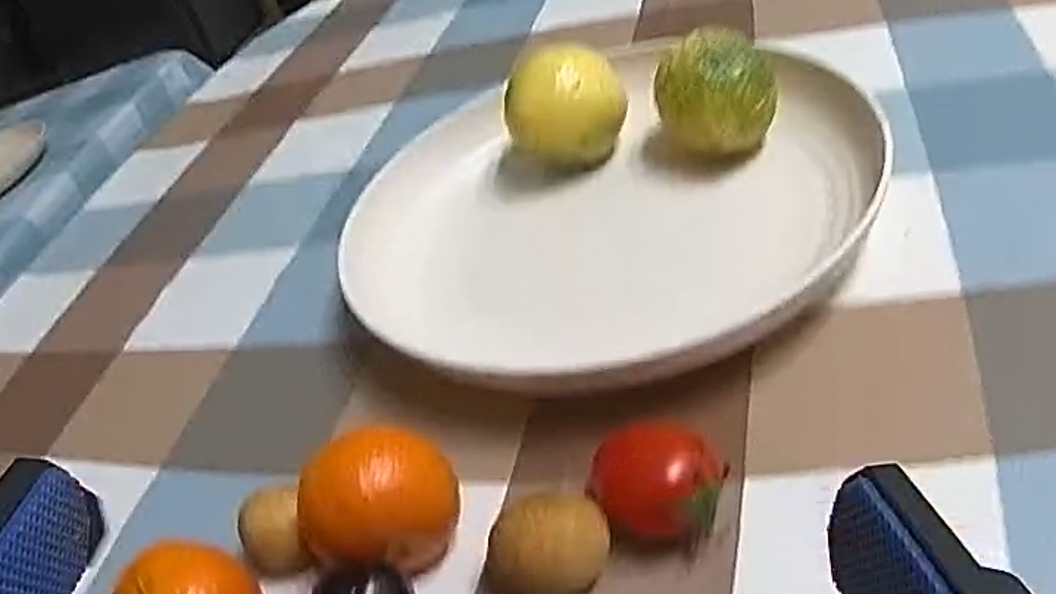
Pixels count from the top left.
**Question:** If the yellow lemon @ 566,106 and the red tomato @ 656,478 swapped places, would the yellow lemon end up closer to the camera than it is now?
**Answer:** yes

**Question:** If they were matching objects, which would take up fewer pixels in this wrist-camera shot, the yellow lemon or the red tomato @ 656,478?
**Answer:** the yellow lemon

